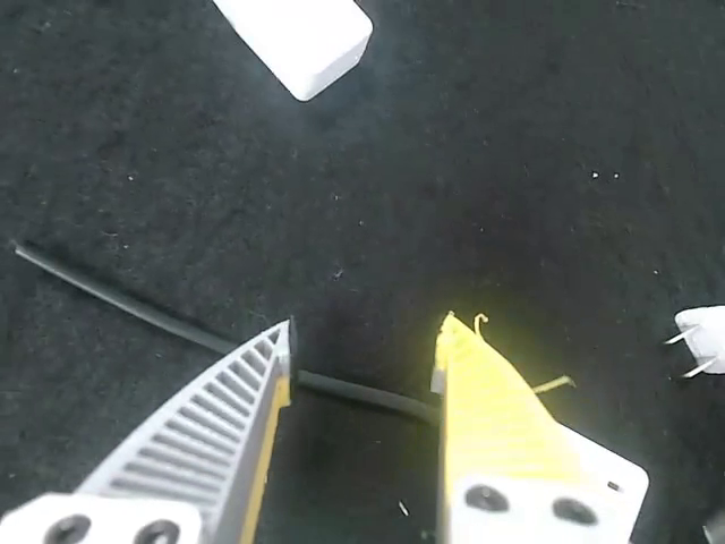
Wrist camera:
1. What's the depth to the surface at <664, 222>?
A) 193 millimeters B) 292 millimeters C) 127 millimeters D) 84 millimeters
A) 193 millimeters
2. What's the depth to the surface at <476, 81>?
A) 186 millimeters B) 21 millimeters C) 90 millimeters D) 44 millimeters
A) 186 millimeters
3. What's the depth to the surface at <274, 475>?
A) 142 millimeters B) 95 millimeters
A) 142 millimeters
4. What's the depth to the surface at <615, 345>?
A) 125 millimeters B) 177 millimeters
B) 177 millimeters
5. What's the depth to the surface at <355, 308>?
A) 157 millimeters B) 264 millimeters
A) 157 millimeters
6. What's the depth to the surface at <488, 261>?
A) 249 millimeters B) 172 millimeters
B) 172 millimeters
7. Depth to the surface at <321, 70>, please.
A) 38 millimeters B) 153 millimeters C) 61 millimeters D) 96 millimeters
B) 153 millimeters
